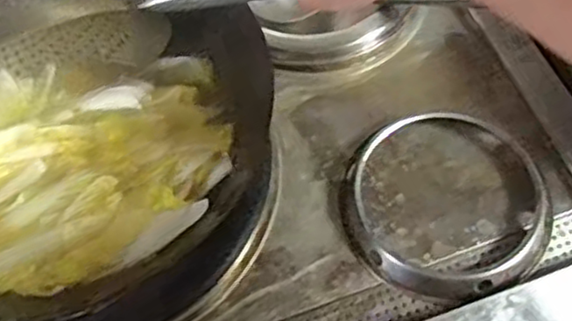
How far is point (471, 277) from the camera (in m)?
0.73
